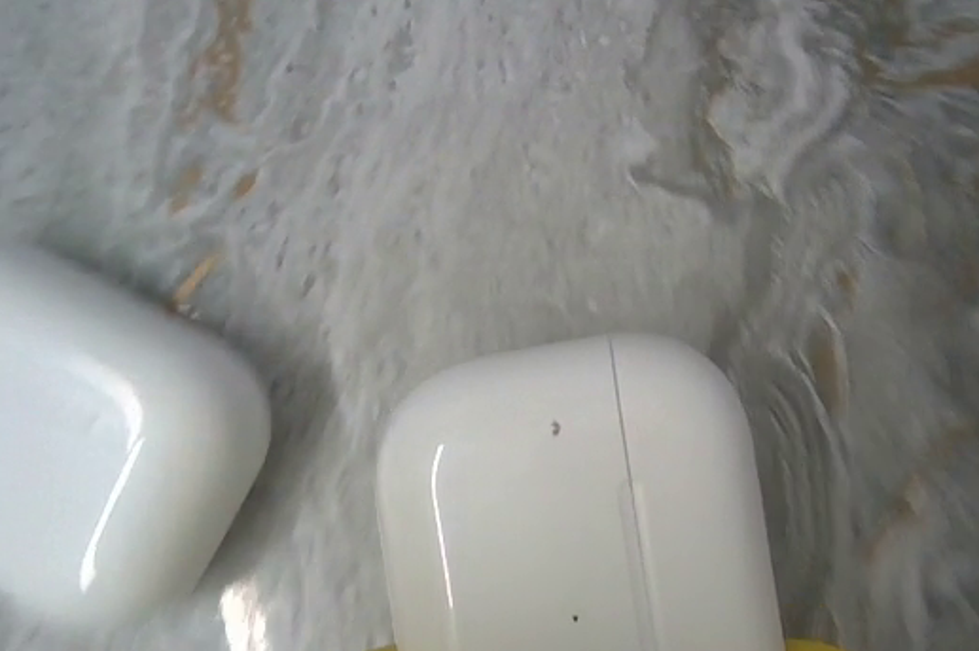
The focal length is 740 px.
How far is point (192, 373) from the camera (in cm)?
9.9
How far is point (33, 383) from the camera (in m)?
0.10
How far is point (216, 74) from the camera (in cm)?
11.9
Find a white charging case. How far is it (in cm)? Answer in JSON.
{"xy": [578, 553], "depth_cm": 7.4}
